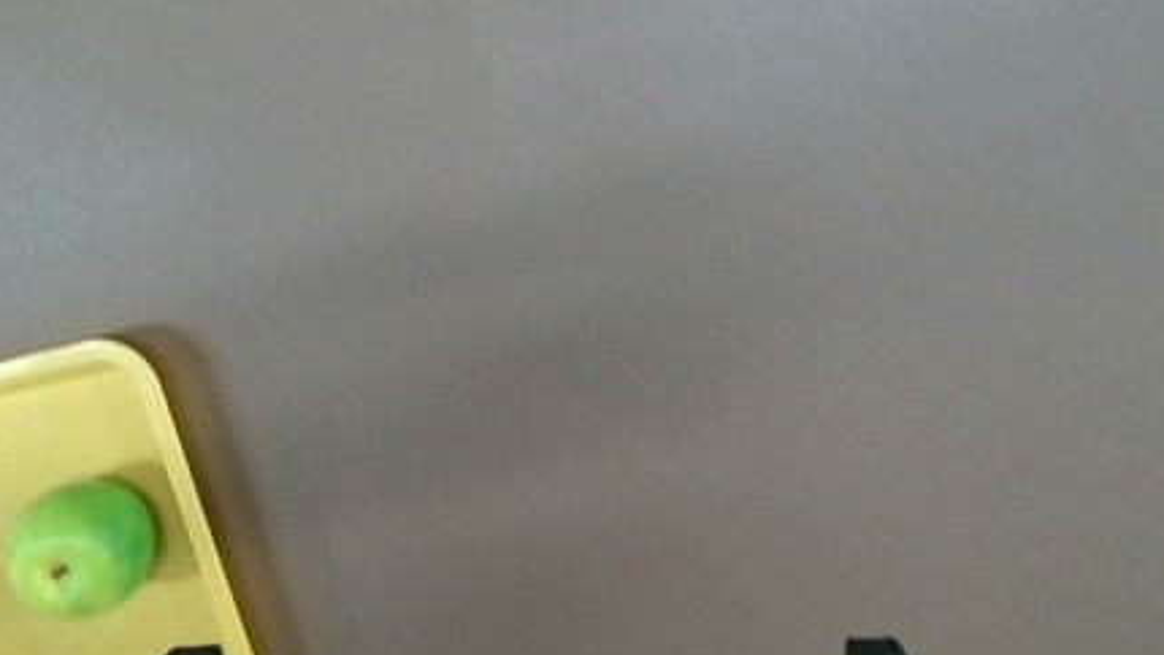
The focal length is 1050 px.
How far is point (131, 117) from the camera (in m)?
0.625
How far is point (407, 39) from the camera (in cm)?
60.0
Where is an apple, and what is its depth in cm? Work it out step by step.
Position in the image: (79, 548)
Opposite edges: (81, 483), (81, 615)
Apparent span = 615 − 483 = 132 px
Actual span ≈ 7.8 cm
Depth = focal length × actual span ÷ apparent span = 1050 × 7.8 ÷ 132 = 62.0 cm
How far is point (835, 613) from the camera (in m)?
0.644
